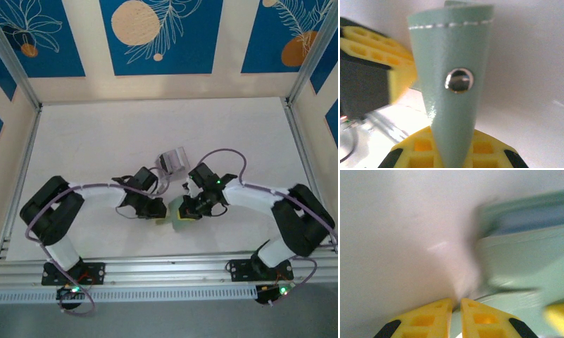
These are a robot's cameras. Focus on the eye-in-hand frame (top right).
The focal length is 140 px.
Depth reading at the silver snap at [459, 80]? Answer in a sentence.
Answer: It's about 4.8 cm away.
Is the point at [430, 157] farther from the camera than the point at [514, 56], or is it the other way around? Answer in a sentence.
Answer: It's the point at [514, 56].
the point at [524, 111] further than 4.2 cm from cam
(Y/N)
Answer: Y
Estimate the depth separation of the point at [379, 94] relative to the point at [529, 42]. Tell me briefly.
Answer: Around 3.1 cm deeper.
What distance is the point at [539, 126] from the camera at? Tell me briefly.
Answer: Depth: 9.3 cm.
How far away does the point at [528, 78] sit from the point where this was shot? Tell me briefly.
Answer: Depth: 8.4 cm.
